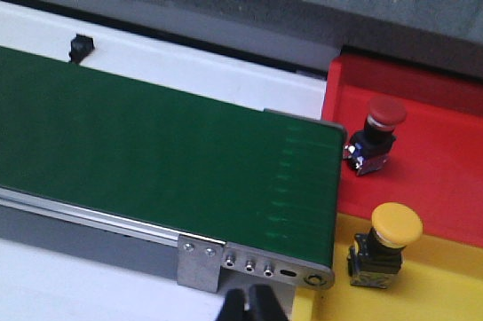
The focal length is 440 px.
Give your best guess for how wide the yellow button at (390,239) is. approx. 3.6 centimetres
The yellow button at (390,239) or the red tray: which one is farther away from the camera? the red tray
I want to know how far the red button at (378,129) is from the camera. approx. 41.4 centimetres
